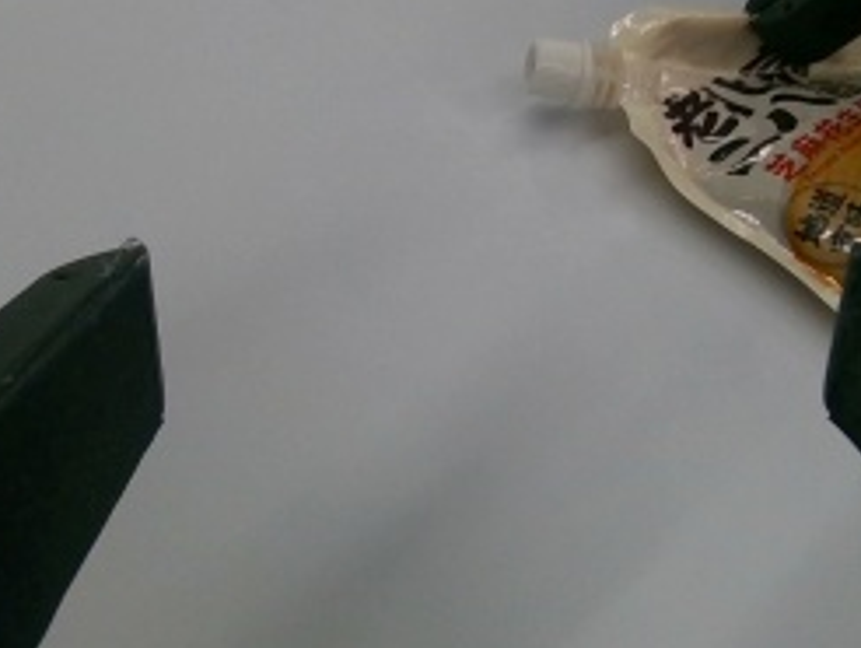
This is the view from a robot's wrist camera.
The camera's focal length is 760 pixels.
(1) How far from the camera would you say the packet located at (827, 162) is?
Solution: 20.5 cm
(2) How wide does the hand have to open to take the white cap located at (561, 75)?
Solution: 2.0 cm
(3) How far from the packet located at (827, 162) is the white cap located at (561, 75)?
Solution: 7.8 cm
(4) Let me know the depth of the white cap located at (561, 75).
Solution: 23.1 cm
